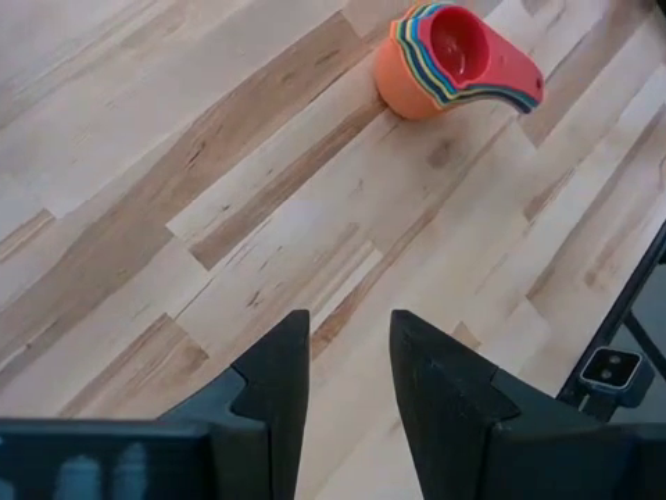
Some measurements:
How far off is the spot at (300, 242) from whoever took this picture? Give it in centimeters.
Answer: Around 34.8 cm
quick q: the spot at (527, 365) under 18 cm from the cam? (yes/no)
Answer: No
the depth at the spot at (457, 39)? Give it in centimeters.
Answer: Around 35.7 cm
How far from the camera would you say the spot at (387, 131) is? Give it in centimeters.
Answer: Around 39.1 cm
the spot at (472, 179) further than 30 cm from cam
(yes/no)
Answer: Yes
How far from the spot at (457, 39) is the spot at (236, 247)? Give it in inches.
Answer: Around 9.3 in
